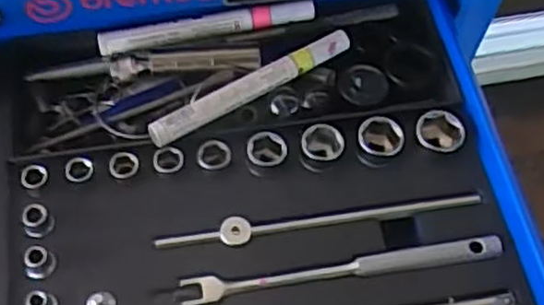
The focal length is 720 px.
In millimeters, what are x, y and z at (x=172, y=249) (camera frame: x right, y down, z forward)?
(-57, 56, 410)

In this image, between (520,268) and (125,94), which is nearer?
(520,268)

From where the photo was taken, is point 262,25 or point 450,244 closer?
point 450,244

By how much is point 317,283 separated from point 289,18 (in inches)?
6.96

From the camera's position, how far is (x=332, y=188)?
1.426 ft

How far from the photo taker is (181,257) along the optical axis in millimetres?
408

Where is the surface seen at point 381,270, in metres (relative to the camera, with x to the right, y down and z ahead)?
(0.062, 0.067, 0.409)

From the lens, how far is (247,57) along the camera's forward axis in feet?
1.482

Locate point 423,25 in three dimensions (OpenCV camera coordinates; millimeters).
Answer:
(102, -86, 492)

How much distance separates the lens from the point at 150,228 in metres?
0.414

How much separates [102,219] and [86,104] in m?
0.083

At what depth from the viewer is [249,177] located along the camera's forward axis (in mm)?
433

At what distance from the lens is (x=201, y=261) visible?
408mm

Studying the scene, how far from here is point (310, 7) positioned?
0.475 meters

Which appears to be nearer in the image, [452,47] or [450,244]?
[450,244]

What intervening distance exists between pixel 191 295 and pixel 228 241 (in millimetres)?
37

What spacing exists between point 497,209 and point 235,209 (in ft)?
0.505

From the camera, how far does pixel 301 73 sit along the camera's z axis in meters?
0.459

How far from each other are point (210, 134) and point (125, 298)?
11.0 cm

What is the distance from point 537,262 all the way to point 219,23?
240 millimetres

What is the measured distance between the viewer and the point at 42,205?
0.411m
